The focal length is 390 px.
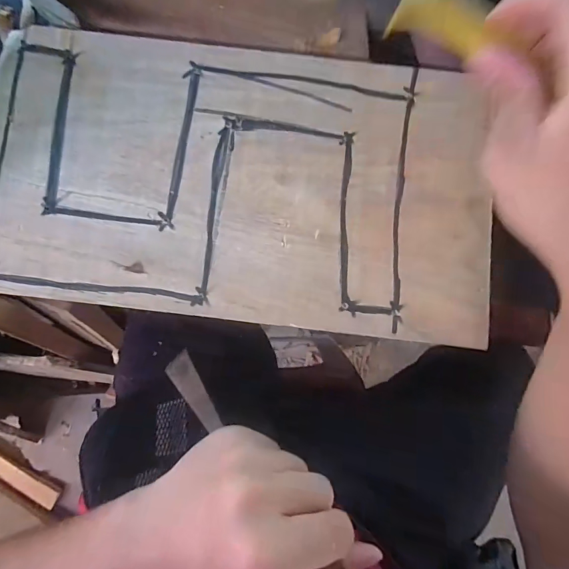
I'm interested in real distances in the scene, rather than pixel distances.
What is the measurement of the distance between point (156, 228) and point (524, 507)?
0.985ft

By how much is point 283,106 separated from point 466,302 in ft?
0.555

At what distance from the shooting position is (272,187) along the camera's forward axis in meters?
0.242

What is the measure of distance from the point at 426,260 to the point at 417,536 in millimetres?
373

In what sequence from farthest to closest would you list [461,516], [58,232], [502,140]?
[461,516], [58,232], [502,140]

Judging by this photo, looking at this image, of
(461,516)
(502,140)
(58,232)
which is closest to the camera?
(502,140)

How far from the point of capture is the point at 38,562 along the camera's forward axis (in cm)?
24.0

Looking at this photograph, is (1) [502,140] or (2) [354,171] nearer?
(1) [502,140]

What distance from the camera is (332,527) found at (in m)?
0.192

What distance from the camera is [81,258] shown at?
23.0 centimetres

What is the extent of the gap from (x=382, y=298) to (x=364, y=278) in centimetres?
1.6

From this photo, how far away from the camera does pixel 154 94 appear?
23.8cm

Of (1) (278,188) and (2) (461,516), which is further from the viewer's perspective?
(2) (461,516)

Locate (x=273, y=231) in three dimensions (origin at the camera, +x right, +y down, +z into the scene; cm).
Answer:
(-0.7, -3.4, 24.1)

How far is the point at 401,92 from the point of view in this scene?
0.251 metres

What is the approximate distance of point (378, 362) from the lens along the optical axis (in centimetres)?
100.9

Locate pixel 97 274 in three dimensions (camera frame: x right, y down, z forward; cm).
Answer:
(-11.6, -0.7, 23.0)

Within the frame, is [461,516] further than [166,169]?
Yes

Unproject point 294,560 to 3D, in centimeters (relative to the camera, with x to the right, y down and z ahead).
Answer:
(0.4, 12.2, 18.2)

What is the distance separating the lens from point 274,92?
0.245 m

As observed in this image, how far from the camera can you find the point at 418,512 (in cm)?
47.6

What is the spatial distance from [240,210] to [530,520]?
0.274 m

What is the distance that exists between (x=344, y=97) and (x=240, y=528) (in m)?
0.249
